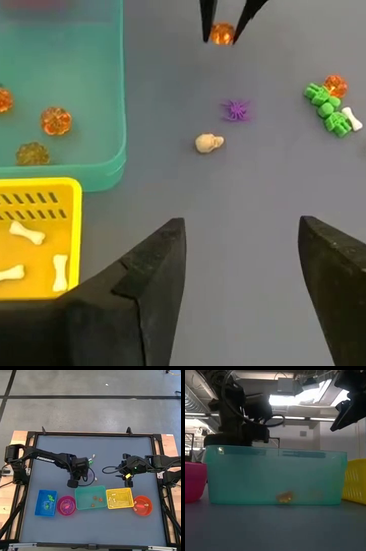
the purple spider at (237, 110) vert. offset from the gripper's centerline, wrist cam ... 13 millimetres up
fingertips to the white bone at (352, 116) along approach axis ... 221 millimetres
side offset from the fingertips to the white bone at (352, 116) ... 126 millimetres to the right
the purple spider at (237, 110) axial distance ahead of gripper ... 209 millimetres
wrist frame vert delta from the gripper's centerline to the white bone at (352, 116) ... 6 millimetres up
